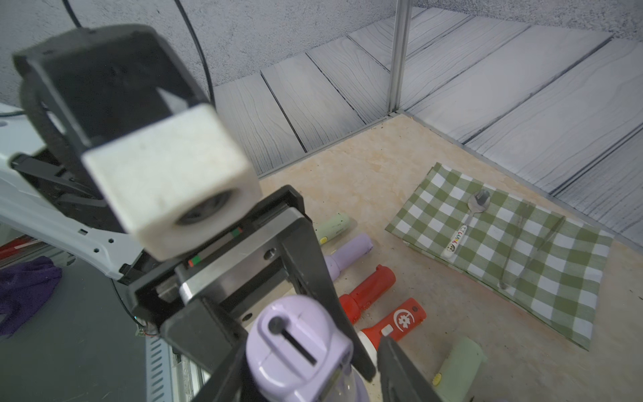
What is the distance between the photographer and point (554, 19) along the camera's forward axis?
1.287 feet

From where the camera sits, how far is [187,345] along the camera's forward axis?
100 millimetres

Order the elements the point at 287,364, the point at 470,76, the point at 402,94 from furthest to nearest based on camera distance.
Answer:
the point at 402,94 → the point at 470,76 → the point at 287,364

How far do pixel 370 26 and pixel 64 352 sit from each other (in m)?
0.945

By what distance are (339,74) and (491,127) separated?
40.4 cm

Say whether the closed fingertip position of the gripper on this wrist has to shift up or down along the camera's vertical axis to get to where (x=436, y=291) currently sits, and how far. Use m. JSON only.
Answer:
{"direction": "down", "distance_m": 0.075}

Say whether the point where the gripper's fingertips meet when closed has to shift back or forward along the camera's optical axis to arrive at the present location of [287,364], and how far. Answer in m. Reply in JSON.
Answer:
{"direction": "back", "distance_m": 0.017}

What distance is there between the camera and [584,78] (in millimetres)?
386

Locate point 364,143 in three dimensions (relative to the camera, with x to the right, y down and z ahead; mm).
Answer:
(137, -190, 658)

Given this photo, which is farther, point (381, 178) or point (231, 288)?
point (381, 178)

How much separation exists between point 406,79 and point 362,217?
456 millimetres

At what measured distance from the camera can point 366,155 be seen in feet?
2.057

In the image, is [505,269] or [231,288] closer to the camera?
[231,288]

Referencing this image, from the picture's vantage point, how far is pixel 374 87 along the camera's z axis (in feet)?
2.318

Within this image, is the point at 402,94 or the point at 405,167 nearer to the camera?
the point at 405,167

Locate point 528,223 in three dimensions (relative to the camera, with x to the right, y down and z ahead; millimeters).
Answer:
(399, 16, 424)

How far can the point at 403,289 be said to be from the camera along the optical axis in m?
0.402

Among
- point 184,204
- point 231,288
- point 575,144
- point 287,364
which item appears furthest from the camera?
point 575,144

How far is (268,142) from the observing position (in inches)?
26.15

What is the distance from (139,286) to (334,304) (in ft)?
0.324

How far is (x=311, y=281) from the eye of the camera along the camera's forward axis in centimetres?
11.5

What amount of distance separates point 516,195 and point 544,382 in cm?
32.3

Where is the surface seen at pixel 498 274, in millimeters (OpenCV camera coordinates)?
(311, 97, 385)

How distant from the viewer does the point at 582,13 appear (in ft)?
1.200

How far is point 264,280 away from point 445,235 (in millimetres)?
413

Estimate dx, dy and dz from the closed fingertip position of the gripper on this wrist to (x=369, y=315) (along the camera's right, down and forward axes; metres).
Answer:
(0.089, 0.110, 0.290)

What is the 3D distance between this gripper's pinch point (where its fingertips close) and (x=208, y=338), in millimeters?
50
